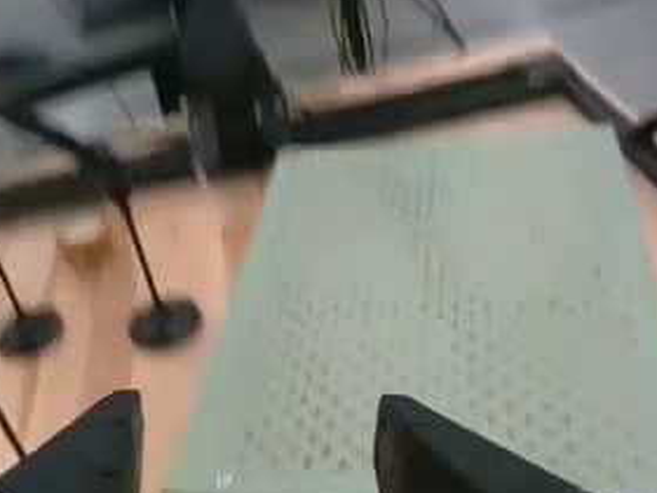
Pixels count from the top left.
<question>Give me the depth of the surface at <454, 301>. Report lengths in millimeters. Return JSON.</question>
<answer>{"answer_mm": 432}</answer>
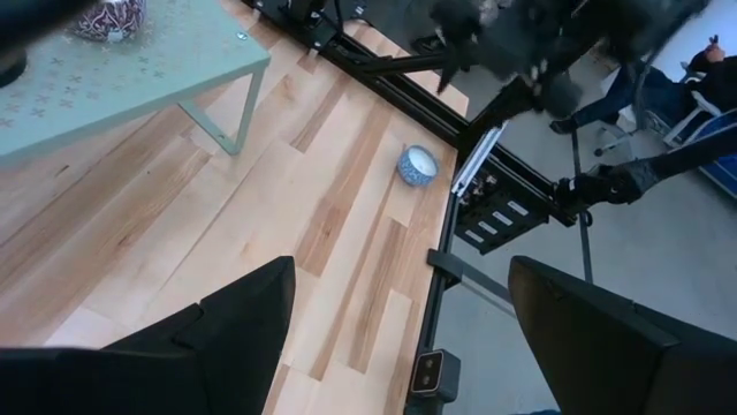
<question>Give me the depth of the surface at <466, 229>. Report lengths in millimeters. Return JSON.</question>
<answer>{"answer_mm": 830}</answer>
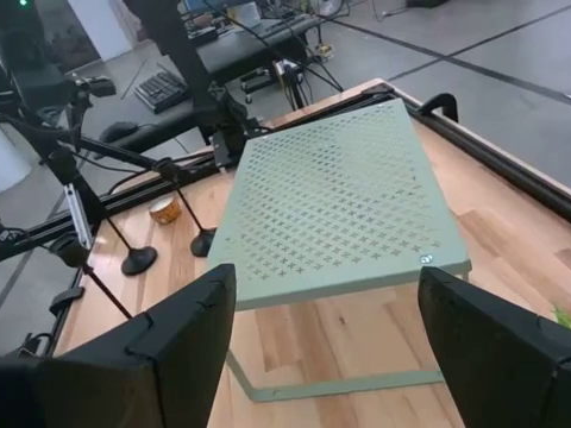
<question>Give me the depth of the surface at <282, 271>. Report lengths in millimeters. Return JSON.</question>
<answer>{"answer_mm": 333}</answer>
